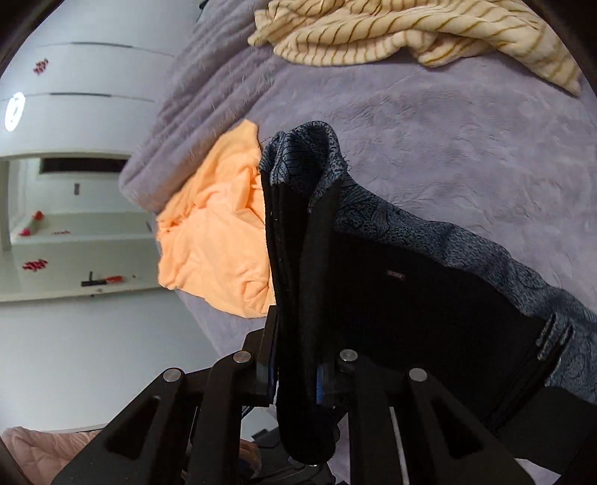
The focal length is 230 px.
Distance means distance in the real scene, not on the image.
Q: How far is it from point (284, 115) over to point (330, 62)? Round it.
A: 12 cm
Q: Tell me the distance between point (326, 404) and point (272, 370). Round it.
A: 2 cm
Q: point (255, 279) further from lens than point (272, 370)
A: Yes
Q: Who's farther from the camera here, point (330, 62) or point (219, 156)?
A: Point (219, 156)
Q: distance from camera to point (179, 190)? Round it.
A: 51 cm
